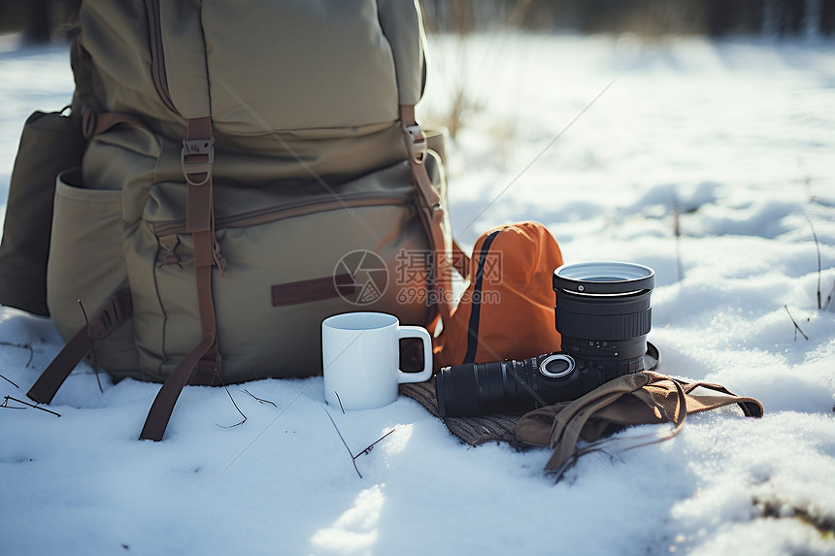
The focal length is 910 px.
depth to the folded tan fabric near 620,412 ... 89 cm
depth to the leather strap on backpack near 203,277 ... 100 cm
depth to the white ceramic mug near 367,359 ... 97 cm
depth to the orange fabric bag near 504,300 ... 101 cm
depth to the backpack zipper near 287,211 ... 103 cm
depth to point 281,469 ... 89 cm
